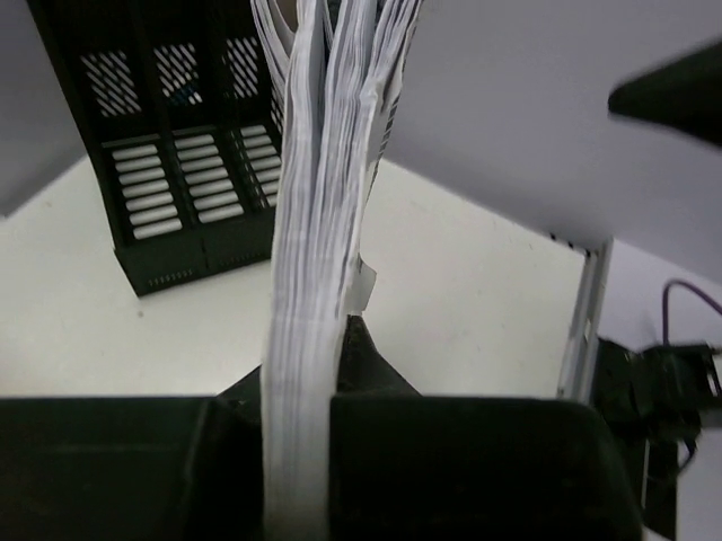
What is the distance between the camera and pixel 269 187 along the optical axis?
24.73 inches

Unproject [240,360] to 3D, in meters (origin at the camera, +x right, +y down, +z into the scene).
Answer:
(-0.125, 0.096, 0.497)

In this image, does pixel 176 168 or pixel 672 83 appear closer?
pixel 672 83

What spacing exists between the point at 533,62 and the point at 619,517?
0.62 meters

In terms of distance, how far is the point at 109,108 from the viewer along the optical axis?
1.888 feet

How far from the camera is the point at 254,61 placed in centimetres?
60.8

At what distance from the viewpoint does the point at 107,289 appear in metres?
0.52

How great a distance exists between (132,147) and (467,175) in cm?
49.9

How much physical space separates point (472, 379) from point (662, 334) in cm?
29.8

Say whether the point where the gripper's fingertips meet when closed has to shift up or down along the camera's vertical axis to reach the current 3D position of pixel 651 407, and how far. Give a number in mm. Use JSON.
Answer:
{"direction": "down", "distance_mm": 112}

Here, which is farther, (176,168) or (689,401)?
(176,168)

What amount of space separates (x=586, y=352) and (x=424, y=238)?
0.26 m

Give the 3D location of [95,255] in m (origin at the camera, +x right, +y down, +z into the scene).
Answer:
(-0.312, -0.024, 0.533)

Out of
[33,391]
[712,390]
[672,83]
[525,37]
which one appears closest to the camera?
[672,83]

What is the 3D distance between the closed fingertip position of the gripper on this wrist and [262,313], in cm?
39.6

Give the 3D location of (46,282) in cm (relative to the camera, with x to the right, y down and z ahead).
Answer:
(-35.3, 0.9, 50.7)

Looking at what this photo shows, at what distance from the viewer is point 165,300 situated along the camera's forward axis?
51.9cm

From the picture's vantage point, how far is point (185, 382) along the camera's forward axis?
1.556ft

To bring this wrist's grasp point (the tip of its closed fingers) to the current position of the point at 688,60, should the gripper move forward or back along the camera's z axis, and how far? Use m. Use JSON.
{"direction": "forward", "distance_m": 0.033}

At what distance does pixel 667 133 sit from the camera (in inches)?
21.17

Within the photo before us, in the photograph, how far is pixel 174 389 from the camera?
0.47 meters

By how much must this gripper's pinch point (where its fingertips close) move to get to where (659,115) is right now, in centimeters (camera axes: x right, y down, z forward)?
(14.3, -8.8, 4.6)

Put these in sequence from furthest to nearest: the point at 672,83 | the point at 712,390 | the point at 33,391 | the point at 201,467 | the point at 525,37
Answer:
the point at 525,37 > the point at 33,391 > the point at 712,390 > the point at 672,83 > the point at 201,467

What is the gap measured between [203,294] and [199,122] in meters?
0.28

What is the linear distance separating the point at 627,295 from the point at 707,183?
0.572 feet

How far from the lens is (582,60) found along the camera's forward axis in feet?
1.69

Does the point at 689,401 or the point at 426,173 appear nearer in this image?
the point at 689,401
